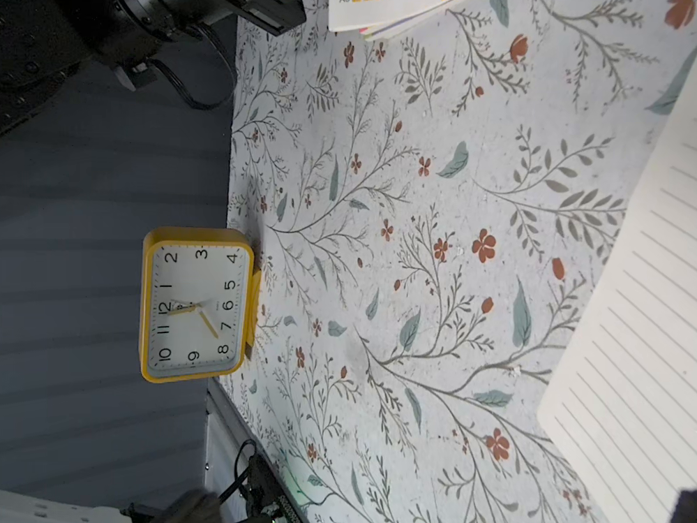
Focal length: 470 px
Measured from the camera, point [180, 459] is 0.752 metres away.
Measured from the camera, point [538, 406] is 0.211 metres away.
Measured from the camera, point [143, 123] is 0.622 metres away.
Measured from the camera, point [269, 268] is 0.515 metres away.
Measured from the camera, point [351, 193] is 0.365 metres away.
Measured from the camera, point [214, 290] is 0.535 metres away.
